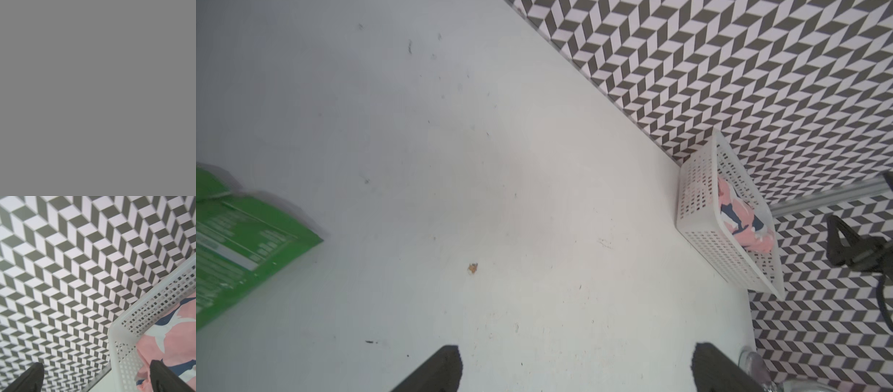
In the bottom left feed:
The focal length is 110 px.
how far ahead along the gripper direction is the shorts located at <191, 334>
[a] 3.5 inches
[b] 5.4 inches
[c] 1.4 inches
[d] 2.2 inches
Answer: a
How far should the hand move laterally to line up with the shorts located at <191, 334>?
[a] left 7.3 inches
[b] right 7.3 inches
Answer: b
